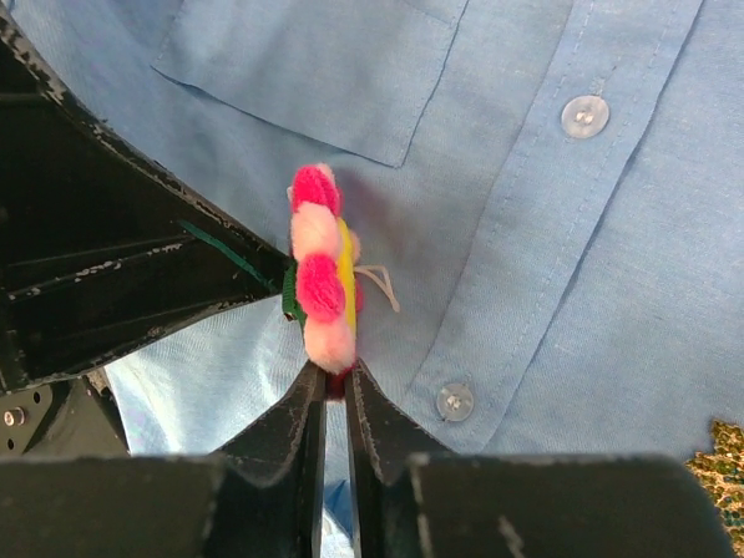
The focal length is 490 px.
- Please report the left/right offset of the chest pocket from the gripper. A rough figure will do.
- 10mm to the left
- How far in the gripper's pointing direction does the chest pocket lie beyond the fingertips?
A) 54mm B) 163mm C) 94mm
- C)
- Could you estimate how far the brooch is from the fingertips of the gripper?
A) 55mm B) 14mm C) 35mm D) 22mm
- C)
